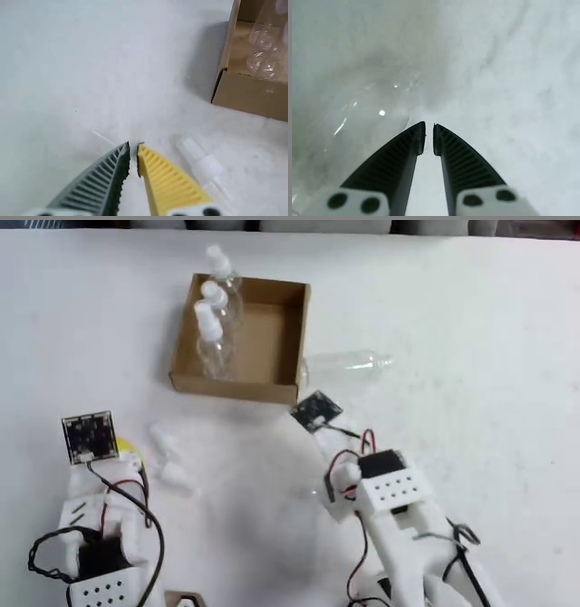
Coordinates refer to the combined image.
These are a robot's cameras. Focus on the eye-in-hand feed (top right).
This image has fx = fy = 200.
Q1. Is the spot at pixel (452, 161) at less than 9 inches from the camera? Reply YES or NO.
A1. YES

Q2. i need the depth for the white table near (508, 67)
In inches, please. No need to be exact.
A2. 5 inches

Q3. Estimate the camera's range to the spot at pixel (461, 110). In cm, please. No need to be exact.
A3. 14 centimeters

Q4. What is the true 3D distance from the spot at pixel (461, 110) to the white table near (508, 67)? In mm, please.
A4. 42 millimeters

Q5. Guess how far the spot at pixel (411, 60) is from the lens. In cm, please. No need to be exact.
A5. 13 centimeters

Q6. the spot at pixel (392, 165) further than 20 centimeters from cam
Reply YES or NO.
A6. NO

